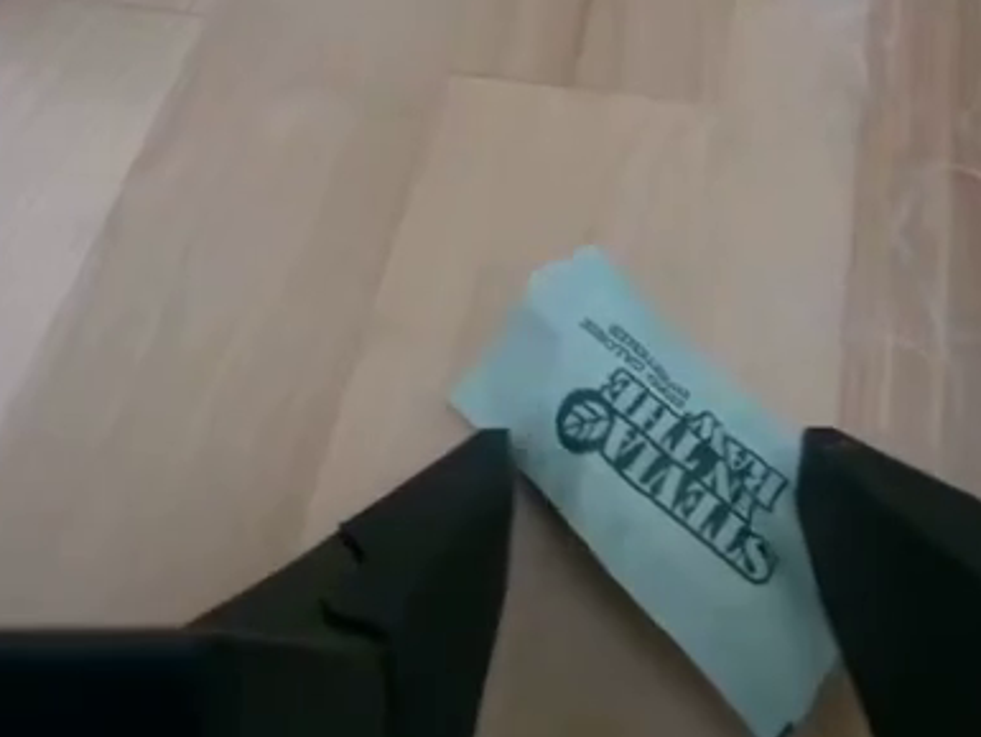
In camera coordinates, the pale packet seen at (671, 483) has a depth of 93 mm.
